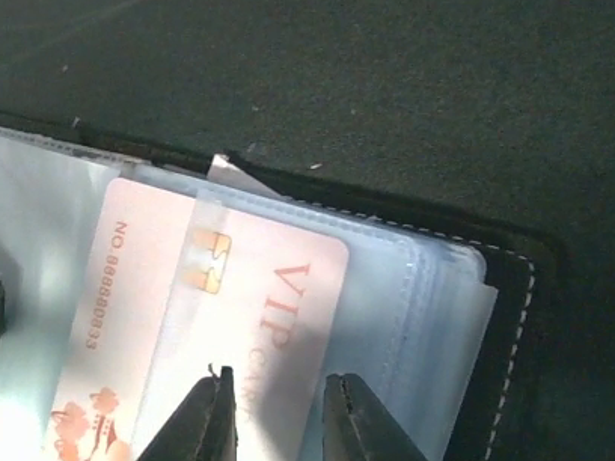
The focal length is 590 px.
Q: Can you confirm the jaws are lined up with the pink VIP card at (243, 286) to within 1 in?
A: Yes
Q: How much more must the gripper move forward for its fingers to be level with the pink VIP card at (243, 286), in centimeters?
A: 1.8
